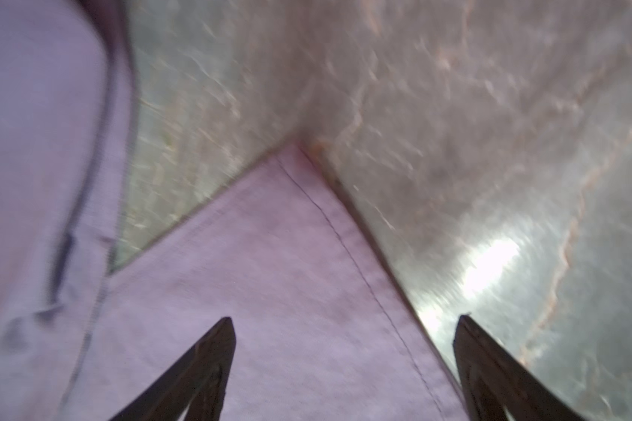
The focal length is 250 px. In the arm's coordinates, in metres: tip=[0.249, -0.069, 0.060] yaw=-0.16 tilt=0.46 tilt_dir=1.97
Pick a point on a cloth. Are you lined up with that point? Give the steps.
Cloth: pixel (269, 260)
Going straight down, the gripper lands at: (365, 279)
Gap right in the picture ≈ -0.062 m
Gap up in the picture ≈ 0.005 m
Picture right, in the arm's axes = (cos(yaw), sin(yaw)) = (cos(-0.16), sin(-0.16)) = (0.987, -0.159)
Picture up, in the arm's axes = (-sin(yaw), cos(yaw)) = (0.159, 0.987)
Move = gap right * picture right + gap up * picture up = -0.062 * (0.987, -0.159) + 0.005 * (0.159, 0.987) = (-0.060, 0.015) m
New position = tip + move = (0.249, -0.069) + (-0.060, 0.015) = (0.189, -0.054) m
Length of the move = sqrt((-0.060)^2 + 0.015^2) = 0.062 m
Lined up (within 0.02 m)? 0.062 >= 0.02, so no
